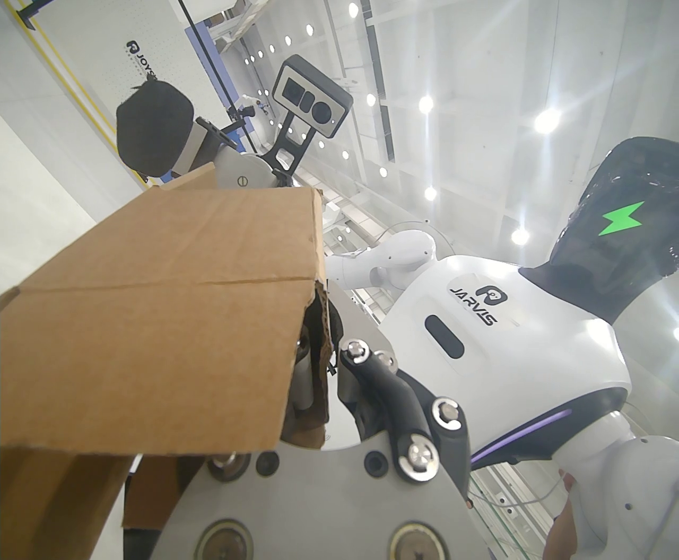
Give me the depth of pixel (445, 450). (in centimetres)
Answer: 6.4 centimetres or so.
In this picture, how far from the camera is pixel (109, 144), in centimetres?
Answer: About 213.9 centimetres.
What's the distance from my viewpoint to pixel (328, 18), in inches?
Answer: I'd say 171.9 inches.
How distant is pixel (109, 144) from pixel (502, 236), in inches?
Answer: I get 220.3 inches.
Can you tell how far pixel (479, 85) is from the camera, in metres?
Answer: About 3.441 metres from the camera.
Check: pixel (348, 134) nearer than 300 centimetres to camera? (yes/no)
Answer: no
